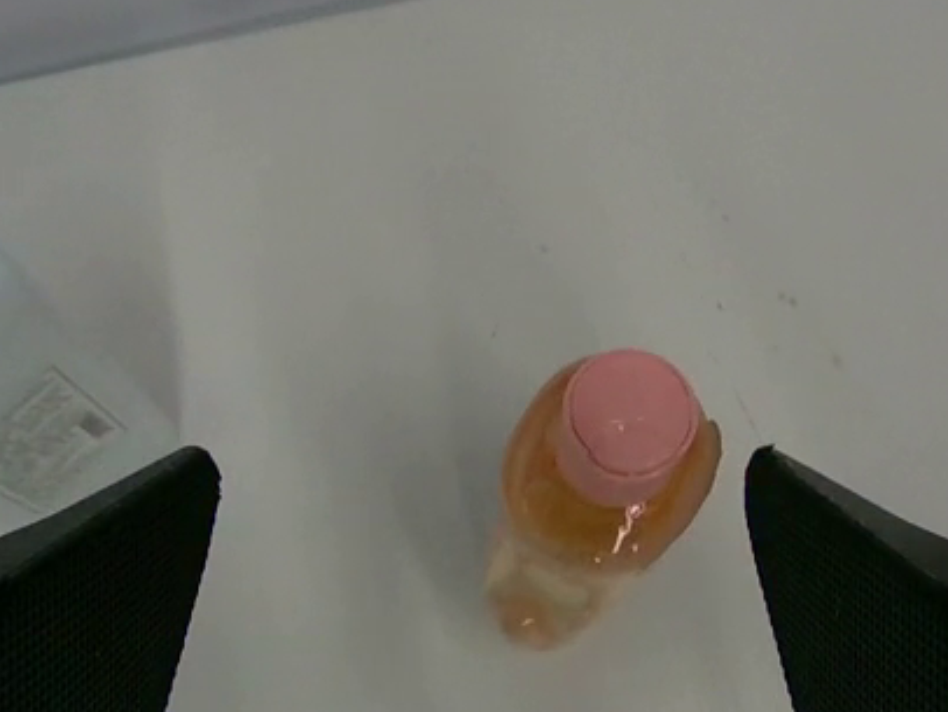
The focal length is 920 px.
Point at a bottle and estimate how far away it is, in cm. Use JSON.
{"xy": [610, 458], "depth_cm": 20.2}
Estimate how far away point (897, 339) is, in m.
0.430
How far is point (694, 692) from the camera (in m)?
0.370
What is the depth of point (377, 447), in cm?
40.7
